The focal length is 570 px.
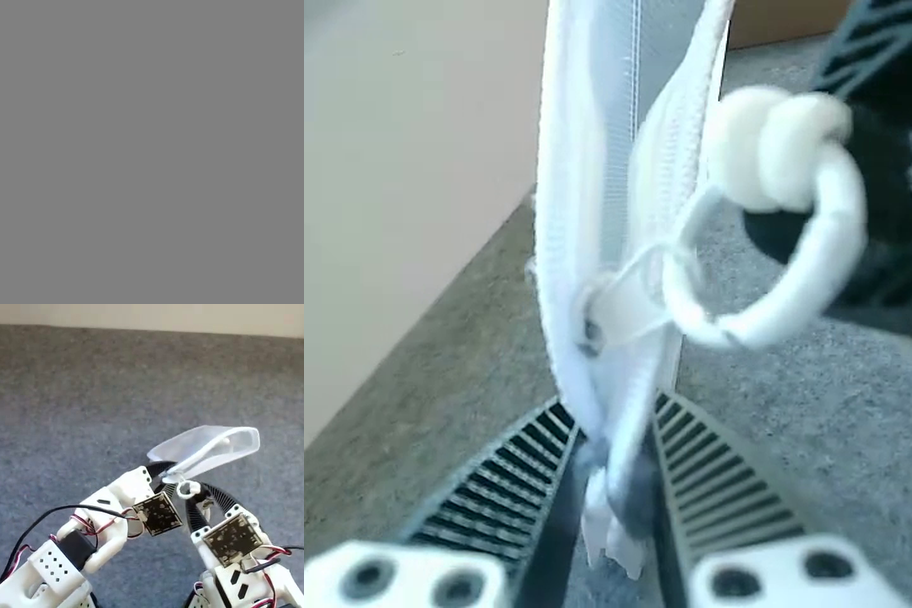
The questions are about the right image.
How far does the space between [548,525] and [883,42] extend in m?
0.09

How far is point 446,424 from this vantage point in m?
0.39

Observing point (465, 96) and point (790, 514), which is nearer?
point (790, 514)

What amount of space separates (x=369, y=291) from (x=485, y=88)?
8.38 inches

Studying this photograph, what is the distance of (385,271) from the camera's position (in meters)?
0.49

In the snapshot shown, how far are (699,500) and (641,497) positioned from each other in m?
0.02

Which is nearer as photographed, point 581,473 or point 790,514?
point 790,514

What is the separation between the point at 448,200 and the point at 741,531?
0.49m

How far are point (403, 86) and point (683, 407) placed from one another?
0.46 meters

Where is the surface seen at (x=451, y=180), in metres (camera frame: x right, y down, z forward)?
(-0.140, -0.111, 0.521)

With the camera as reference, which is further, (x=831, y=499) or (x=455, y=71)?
(x=455, y=71)

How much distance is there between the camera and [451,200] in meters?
0.52

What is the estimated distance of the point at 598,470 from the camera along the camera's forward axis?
0.375 feet

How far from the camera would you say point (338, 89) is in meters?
0.45

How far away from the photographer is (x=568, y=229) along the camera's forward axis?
4.40 inches

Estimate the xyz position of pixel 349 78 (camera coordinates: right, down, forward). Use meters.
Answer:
(-0.198, -0.174, 0.451)

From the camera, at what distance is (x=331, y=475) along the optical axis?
1.391 feet

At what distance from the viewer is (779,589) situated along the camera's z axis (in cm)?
6.8

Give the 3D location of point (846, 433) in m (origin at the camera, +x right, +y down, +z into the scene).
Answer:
(0.102, 0.055, 0.242)

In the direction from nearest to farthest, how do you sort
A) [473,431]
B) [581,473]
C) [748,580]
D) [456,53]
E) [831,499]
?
[748,580]
[581,473]
[831,499]
[473,431]
[456,53]

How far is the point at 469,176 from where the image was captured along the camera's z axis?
533 mm

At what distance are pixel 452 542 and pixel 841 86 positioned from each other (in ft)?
0.30

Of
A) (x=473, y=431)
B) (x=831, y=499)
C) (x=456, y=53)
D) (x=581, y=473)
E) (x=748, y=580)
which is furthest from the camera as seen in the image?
(x=456, y=53)
